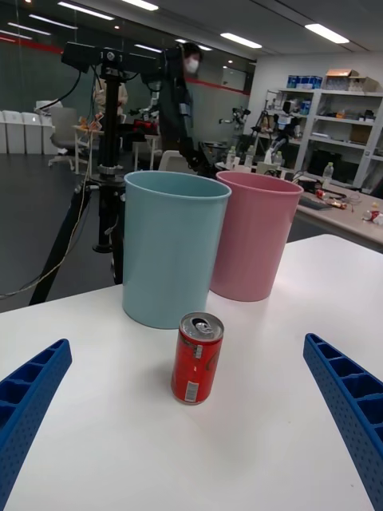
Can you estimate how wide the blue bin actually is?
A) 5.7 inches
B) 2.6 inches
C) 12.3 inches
A
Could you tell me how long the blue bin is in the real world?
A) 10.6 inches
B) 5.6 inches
A
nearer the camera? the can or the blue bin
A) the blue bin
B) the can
B
